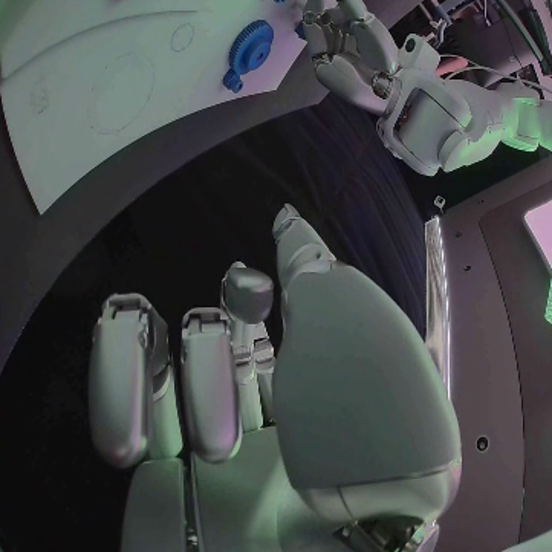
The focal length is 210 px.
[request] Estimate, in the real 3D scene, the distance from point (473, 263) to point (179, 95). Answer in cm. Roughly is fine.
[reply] Approx. 266 centimetres.
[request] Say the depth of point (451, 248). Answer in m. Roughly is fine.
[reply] Approx. 2.06 metres.
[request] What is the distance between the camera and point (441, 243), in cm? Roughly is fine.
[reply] Approx. 228 centimetres.
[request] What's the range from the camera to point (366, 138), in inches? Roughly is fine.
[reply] Approx. 73 inches.
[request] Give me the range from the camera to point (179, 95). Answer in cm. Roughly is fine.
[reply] Approx. 18 centimetres.
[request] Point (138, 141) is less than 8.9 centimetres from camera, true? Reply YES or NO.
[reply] NO.
